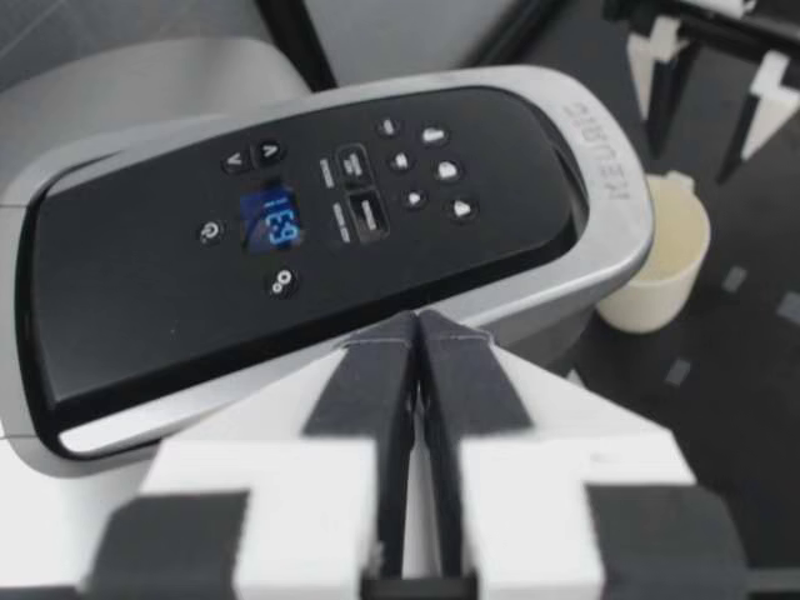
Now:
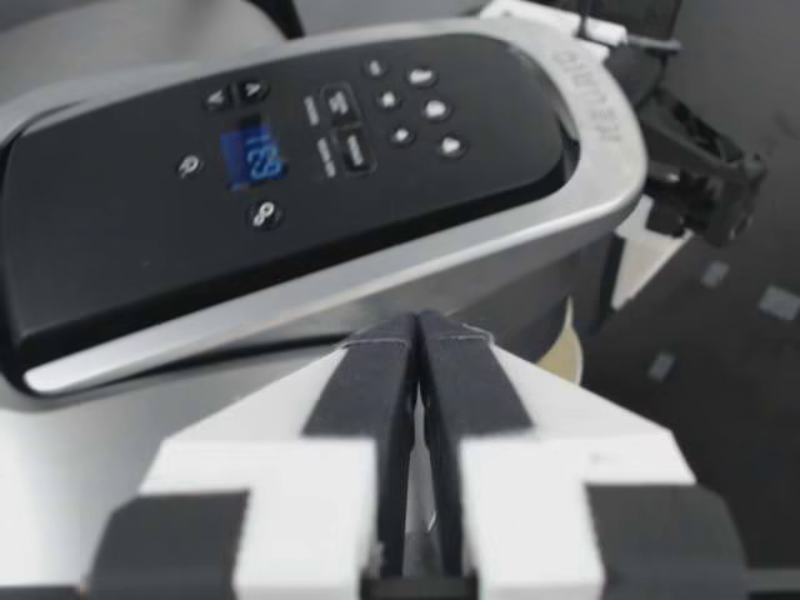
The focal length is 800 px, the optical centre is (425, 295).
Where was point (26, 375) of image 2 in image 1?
[61, 436]
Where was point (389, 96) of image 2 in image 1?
[402, 157]
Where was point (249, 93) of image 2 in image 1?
[267, 154]
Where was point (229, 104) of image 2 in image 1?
[248, 166]
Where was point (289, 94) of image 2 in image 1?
[305, 155]
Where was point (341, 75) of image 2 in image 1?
[356, 135]
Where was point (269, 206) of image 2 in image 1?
[286, 274]
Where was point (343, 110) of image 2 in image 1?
[357, 173]
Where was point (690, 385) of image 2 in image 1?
[707, 392]
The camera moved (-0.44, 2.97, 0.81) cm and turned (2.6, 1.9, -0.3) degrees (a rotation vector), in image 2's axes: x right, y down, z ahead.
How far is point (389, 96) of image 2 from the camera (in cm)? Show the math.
Match in image 1: (402, 157)
Lens distortion: small
Without the rotation = (402, 157) rotated by (-2.6, -1.9, 0.3) degrees = (376, 194)
Disparity in y = 194 − 96 = 98 px
Pixels from centre = 194 − 295 = -101 px
Depth = (focal length × move down − pixels from centre × move ahead) ÷ disparity = (800 × 2.97 − (-101) × 0.81) ÷ 98 = (2376 − (-81.81)) ÷ 98 = 2457.81 ÷ 98 = 25.1 cm
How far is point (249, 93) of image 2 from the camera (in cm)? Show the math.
Match in image 1: (267, 154)
Lens distortion: small
Without the rotation = (267, 154) rotated by (-2.6, -1.9, 0.3) degrees = (241, 189)
Disparity in y = 189 − 93 = 96 px
Pixels from centre = 189 − 295 = -106 px
Depth = (focal length × move down − pixels from centre × move ahead) ÷ disparity = (800 × 2.97 − (-106) × 0.81) ÷ 96 = (2376 − (-85.86)) ÷ 96 = 2461.86 ÷ 96 = 25.6 cm
